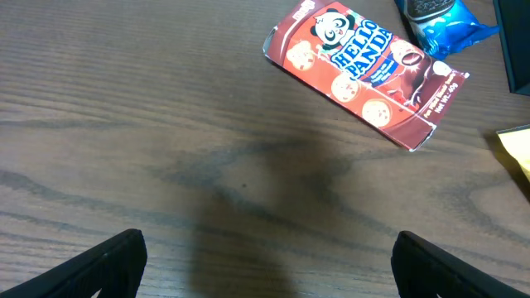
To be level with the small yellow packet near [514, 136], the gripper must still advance five inches.
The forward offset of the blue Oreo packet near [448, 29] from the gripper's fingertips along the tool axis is seven inches.
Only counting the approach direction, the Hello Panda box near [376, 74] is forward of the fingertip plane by five inches.
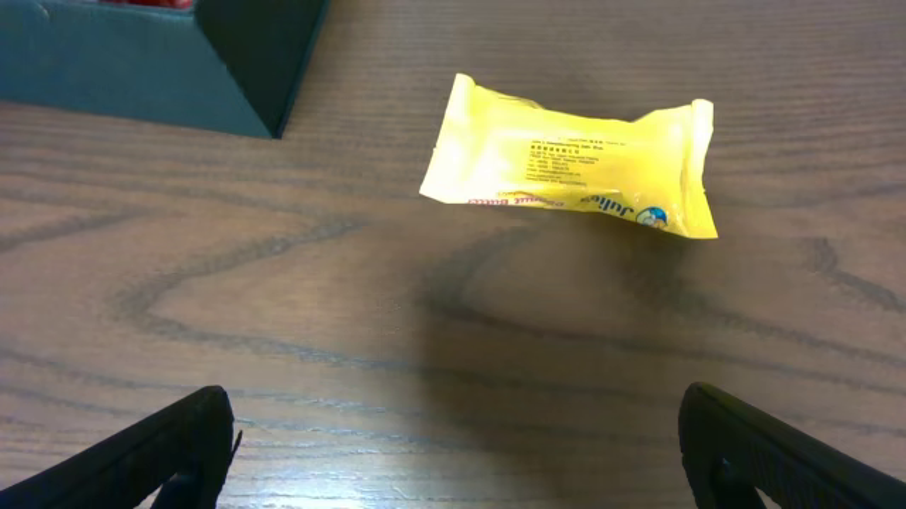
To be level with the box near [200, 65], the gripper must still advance five inches.
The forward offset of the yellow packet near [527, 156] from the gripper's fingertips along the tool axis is five inches.
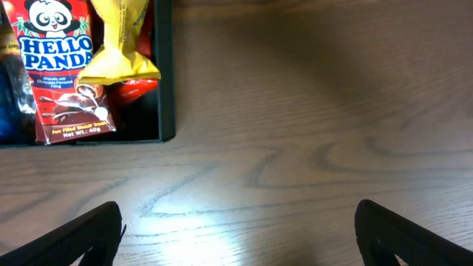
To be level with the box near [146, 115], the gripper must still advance eight inches.
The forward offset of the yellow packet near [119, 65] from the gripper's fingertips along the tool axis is five inches.
